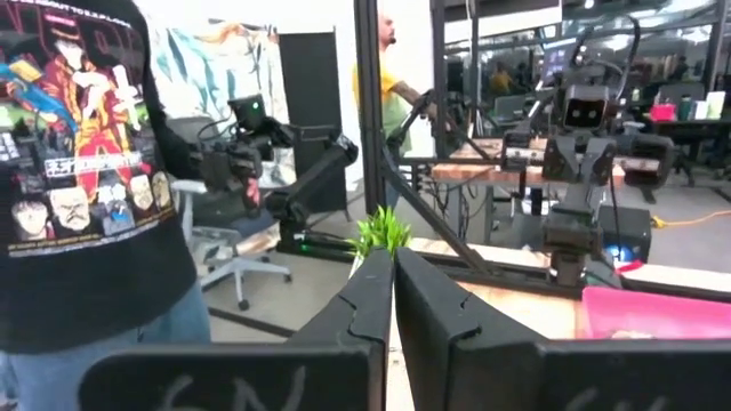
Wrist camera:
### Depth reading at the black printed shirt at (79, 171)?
Along the camera's viewing axis, the black printed shirt at (79, 171) is 53.9 centimeters out.

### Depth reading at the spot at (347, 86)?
Along the camera's viewing axis, the spot at (347, 86) is 325.9 centimeters out.

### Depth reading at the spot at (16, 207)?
Along the camera's viewing axis, the spot at (16, 207) is 49.4 centimeters out.

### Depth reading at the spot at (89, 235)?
Along the camera's viewing axis, the spot at (89, 235) is 55.4 centimeters out.

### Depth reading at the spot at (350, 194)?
Along the camera's viewing axis, the spot at (350, 194) is 366.5 centimeters out.

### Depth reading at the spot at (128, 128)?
Along the camera's viewing axis, the spot at (128, 128) is 59.8 centimeters out.

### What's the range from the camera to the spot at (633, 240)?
The depth at the spot at (633, 240) is 171.6 centimeters.

